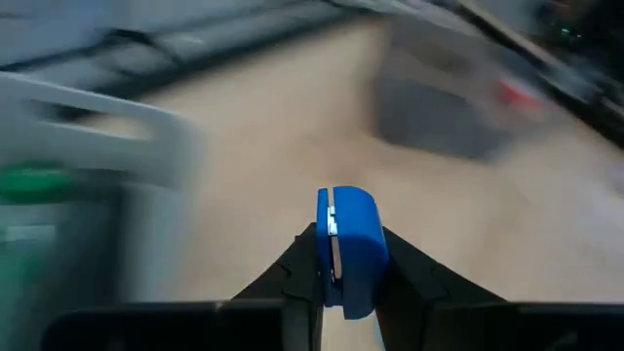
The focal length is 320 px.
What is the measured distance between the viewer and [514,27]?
66.9 cm

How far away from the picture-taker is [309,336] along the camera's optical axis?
0.182ft

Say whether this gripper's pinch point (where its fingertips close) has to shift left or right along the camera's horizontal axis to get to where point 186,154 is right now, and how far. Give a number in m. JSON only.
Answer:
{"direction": "left", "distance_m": 0.092}

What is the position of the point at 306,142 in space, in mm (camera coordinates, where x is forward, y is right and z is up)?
(318, -8, 36)

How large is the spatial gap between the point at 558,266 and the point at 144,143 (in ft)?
1.329

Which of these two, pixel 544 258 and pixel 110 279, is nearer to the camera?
pixel 110 279

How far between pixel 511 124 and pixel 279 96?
0.285m

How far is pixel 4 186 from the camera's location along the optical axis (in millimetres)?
193

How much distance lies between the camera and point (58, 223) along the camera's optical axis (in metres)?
0.209

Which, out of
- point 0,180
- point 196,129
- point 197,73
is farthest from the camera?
point 197,73

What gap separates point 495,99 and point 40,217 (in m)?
0.495

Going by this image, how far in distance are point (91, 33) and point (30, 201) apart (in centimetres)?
19.2

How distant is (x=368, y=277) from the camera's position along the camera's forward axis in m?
0.082

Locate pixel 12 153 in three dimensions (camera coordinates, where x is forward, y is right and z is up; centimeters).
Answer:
(20.3, -19.7, 1.7)

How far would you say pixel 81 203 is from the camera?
0.718ft

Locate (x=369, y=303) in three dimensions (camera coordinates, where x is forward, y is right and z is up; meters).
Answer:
(0.086, 0.015, -0.034)

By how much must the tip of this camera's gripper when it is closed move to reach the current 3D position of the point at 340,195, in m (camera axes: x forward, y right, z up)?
(-0.017, -0.002, 0.014)

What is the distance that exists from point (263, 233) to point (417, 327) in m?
0.197

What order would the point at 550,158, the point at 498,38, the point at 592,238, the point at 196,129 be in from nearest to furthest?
the point at 196,129 < the point at 592,238 < the point at 550,158 < the point at 498,38

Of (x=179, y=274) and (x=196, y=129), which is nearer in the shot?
(x=179, y=274)

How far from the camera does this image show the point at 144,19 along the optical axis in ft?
1.138

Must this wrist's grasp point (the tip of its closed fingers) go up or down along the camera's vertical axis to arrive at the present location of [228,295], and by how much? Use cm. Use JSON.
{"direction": "down", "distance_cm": 6.2}

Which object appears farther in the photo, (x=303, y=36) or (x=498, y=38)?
(x=498, y=38)

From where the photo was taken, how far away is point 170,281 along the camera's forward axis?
8.31 inches

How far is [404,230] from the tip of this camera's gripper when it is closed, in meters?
0.202

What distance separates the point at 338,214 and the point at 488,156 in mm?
374

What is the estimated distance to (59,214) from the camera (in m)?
0.211
